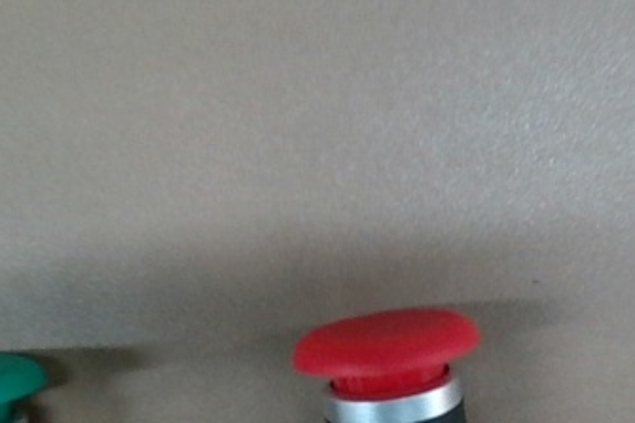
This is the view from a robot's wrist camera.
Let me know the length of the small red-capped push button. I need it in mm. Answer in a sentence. The estimate for the length of the small red-capped push button is 38 millimetres.
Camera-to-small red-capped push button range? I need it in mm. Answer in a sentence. The depth of the small red-capped push button is 148 millimetres.
